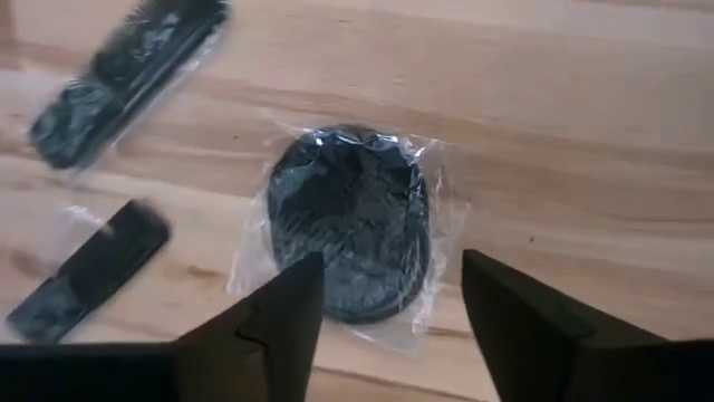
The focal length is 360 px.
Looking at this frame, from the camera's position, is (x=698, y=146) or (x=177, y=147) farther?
(x=177, y=147)

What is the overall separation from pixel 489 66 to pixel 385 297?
4.41 inches

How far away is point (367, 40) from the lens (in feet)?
0.495

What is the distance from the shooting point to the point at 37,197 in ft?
0.658

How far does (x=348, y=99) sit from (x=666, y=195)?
141 millimetres

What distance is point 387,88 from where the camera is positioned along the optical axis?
0.509 feet

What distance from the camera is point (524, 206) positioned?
0.525 feet

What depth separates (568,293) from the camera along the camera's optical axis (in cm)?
16.9

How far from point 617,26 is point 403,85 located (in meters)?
0.084

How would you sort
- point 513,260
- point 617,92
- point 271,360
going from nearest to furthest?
1. point 271,360
2. point 617,92
3. point 513,260

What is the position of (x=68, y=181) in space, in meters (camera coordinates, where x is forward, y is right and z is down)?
(0.194, -0.161, -0.011)

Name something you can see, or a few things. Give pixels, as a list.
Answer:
- wrapped dark mesh puff [348, 227]

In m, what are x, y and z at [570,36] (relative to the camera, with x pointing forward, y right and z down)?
(0.139, 0.081, -0.064)

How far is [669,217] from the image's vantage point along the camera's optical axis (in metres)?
0.152

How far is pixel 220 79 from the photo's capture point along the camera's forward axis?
0.542ft

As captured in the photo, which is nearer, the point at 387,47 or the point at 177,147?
the point at 387,47

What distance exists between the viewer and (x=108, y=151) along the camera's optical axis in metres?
0.183

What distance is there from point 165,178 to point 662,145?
0.744 feet
